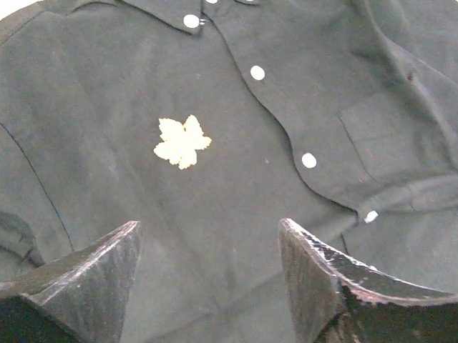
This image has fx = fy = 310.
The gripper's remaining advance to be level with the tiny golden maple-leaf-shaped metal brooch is 0.103 m.
